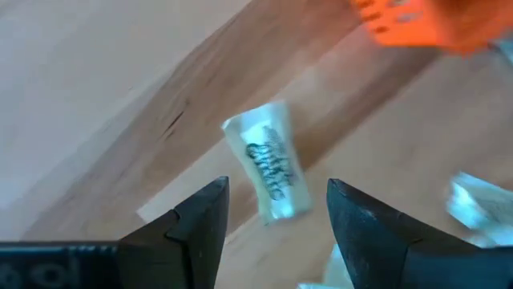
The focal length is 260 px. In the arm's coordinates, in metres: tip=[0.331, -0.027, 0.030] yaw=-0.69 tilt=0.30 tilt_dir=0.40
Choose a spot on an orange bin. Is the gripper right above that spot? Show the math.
Orange bin: at (457, 25)
Going straight down, the gripper lands at: (269, 177)
Gap right in the image ≈ 0.055 m
Gap up in the image ≈ 0.061 m
Image right, in the arm's axes = (cos(yaw), sin(yaw)) = (cos(-0.69), sin(-0.69)) = (0.771, -0.637)
Image up, in the arm's axes = (-sin(yaw), cos(yaw)) = (0.637, 0.771)
Move = gap right * image right + gap up * image up = 0.055 * (0.771, -0.637) + 0.061 * (0.637, 0.771) = (0.081, 0.012) m
Goal = tip + move = (0.331, -0.027) + (0.081, 0.012) = (0.412, -0.015) m
Length of the move = sqrt(0.081^2 + 0.012^2) = 0.082 m
Lined up (within 0.02 m)? 0.082 >= 0.02, so no
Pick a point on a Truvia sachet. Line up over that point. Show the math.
Truvia sachet: at (257, 129)
Going straight down, the gripper lands at: (269, 177)
Gap right in the image ≈ -0.005 m
Gap up in the image ≈ 0.025 m
Image right, in the arm's axes = (cos(yaw), sin(yaw)) = (cos(-0.69), sin(-0.69)) = (0.771, -0.637)
Image up, in the arm's axes = (-sin(yaw), cos(yaw)) = (0.637, 0.771)
Move = gap right * image right + gap up * image up = -0.005 * (0.771, -0.637) + 0.025 * (0.637, 0.771) = (0.012, 0.022) m
Goal = tip + move = (0.331, -0.027) + (0.012, 0.022) = (0.343, -0.005) m
Length of the move = sqrt(0.012^2 + 0.022^2) = 0.025 m
Lined up before moving (within 0.02 m)? 0.025 >= 0.02, so no
